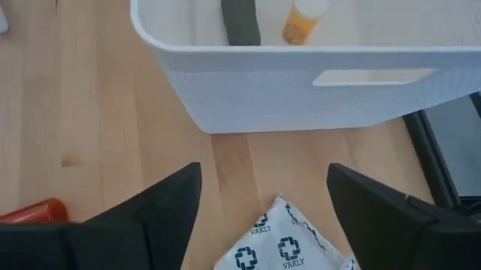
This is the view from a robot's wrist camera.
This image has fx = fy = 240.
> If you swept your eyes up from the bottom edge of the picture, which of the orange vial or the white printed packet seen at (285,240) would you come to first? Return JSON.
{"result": "the white printed packet"}
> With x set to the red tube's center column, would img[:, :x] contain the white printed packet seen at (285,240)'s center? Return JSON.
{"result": "no"}
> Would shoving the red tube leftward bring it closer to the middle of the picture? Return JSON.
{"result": "no"}
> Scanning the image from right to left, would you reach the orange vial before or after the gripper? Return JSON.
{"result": "before"}
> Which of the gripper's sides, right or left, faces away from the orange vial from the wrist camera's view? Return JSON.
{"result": "left"}
